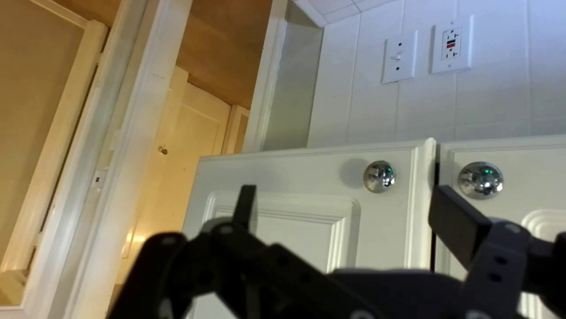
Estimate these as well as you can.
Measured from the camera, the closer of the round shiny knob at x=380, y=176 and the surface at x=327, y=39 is the round shiny knob at x=380, y=176.
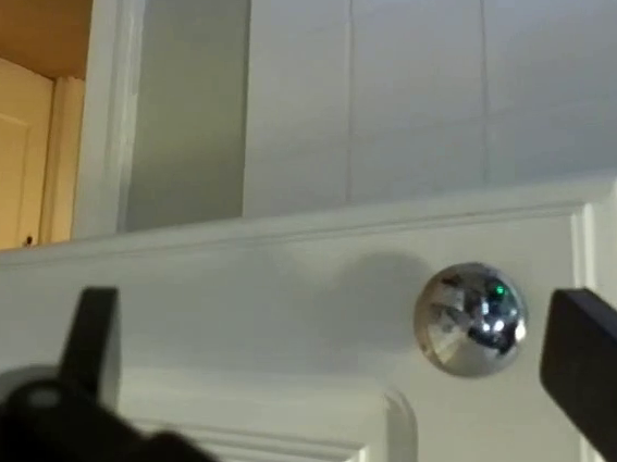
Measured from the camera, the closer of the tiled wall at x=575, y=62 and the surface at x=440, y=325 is the surface at x=440, y=325.
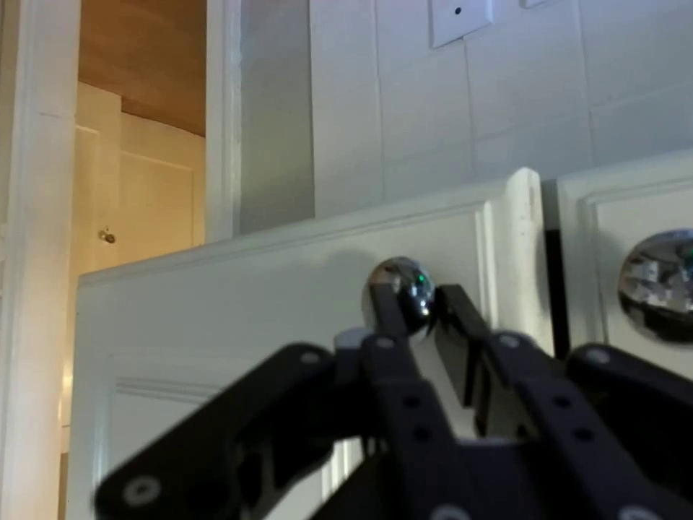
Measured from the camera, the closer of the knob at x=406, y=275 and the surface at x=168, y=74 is the knob at x=406, y=275.
